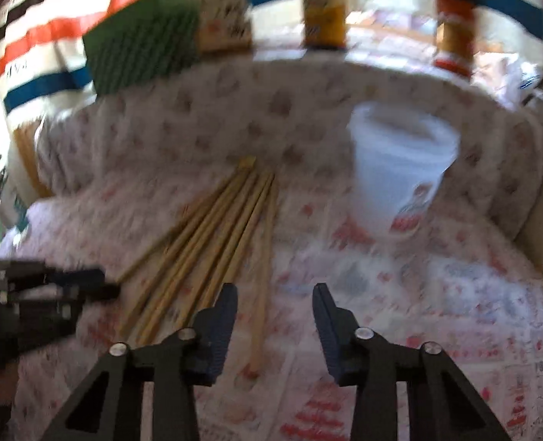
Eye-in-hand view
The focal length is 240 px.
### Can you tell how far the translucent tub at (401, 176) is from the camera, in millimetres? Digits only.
153

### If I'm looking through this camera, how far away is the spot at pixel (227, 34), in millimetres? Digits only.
221

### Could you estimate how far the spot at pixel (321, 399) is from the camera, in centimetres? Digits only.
11

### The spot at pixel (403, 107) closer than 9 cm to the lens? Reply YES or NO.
NO.

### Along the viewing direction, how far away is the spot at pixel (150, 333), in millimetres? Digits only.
142

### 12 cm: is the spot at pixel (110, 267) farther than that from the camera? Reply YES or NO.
YES.

